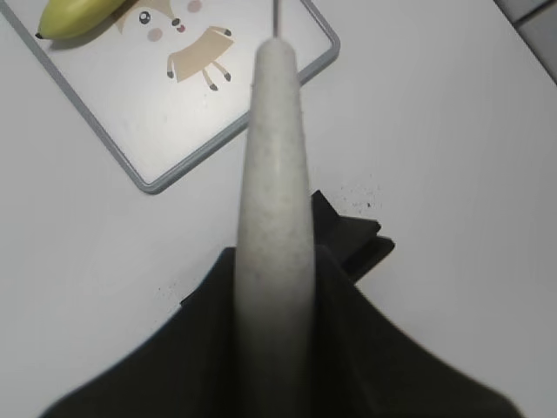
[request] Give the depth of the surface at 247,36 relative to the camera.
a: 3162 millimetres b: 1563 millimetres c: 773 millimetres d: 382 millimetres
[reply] d
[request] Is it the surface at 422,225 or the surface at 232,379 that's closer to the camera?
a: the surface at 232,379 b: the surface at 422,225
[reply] a
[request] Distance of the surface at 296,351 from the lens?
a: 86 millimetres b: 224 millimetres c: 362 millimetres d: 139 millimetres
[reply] a
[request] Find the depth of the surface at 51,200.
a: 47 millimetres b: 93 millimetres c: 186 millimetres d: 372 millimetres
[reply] d
